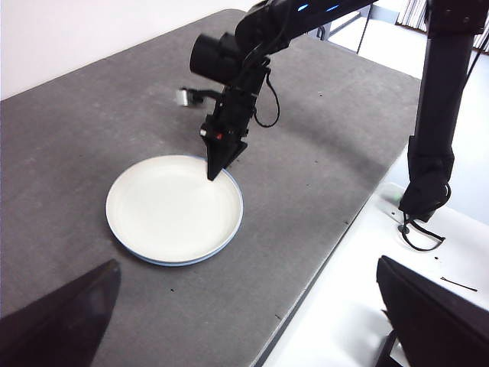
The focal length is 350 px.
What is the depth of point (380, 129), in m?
0.821
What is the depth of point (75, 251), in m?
0.541
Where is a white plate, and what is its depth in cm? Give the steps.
Position in the image: (173, 217)
Edge pixels: (106, 210), (242, 210)
Apparent size = 242 - 106 = 136 px
Physical size ≈ 22.2 cm
Depth = focal length · physical size / apparent size = 350 · 22.2 / 136 = 57.1 cm
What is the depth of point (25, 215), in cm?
58.1
